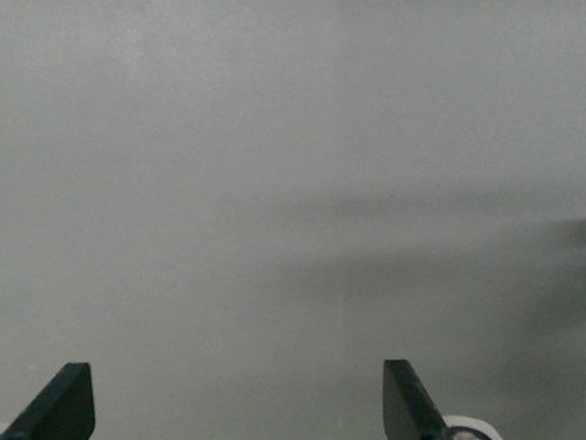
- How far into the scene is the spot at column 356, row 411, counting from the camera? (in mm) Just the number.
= 628
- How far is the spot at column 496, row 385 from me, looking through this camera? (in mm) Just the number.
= 627
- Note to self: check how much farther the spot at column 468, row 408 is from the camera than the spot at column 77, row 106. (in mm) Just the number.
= 112
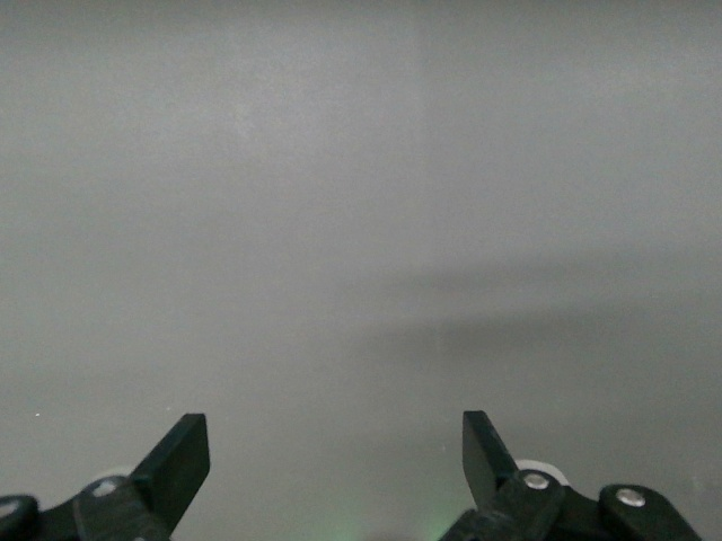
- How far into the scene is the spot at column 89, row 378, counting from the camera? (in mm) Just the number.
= 595
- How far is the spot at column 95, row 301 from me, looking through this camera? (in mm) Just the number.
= 570
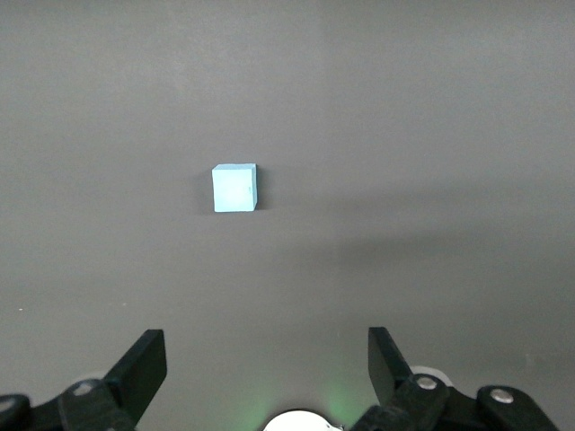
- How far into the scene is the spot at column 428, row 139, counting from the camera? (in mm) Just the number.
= 537
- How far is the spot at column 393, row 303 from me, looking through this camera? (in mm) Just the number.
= 615
